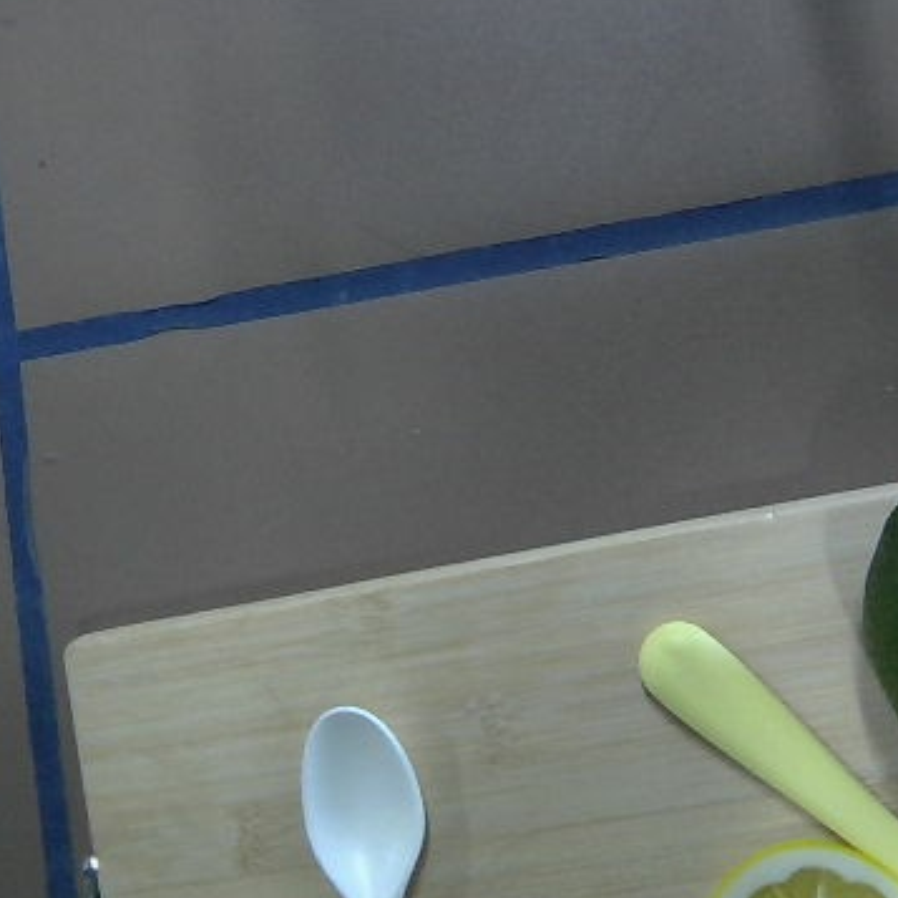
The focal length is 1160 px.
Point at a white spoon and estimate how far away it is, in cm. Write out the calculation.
Pixel: (360, 786)
Edge pixels: (305, 816), (423, 816)
Span in pixels = 423 − 305 = 118 px
Physical span ≈ 3.3 cm
Distance from the camera = focal length × physical span ÷ span in pixels = 1160 × 3.3 ÷ 118 = 32.4 cm
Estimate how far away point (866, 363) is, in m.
0.333
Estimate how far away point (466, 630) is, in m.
0.331
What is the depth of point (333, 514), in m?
0.353
